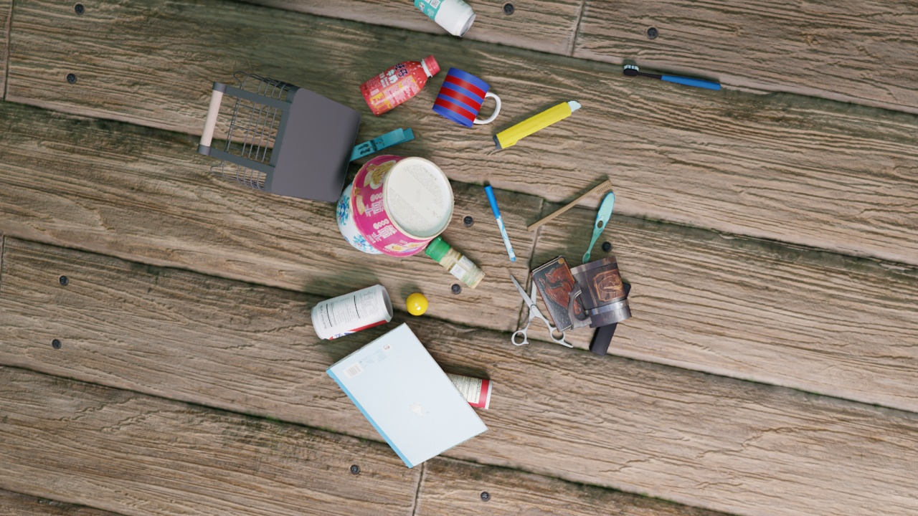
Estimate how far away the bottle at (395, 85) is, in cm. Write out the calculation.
Opposite edges: (365, 101), (436, 61)
True size: about 14.1 cm
Size in the image = sqrt((436 - 365)^2 + (101 - 61)^2) = 81 px
Focal length: about 660 px
Distance = focal length * true size / size in the image = 660 * 14.1 / 81 = 114.9 cm
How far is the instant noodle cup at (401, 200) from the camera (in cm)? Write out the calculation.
Opposite edges: (350, 205), (453, 205)
True size: about 17.3 cm
Size in the image = 453 - 350 = 103 px
Distance = focal length * true size / size in the image = 660 * 17.3 / 103 = 110.9 cm
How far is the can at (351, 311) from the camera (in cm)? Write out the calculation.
Opposite edges: (313, 324), (390, 300)
True size: about 14.6 cm
Size in the image = sqrt((390 - 313)^2 + (324 - 300)^2) = 81 px
Distance = focal length * true size / size in the image = 660 * 14.6 / 81 = 119.0 cm
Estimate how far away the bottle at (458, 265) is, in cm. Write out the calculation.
Opposite edges: (430, 242), (480, 281)
True size: about 11.4 cm
Size in the image = sqrt((480 - 430)^2 + (281 - 242)^2) = 63 px
Distance = focal length * true size / size in the image = 660 * 11.4 / 63 = 119.4 cm
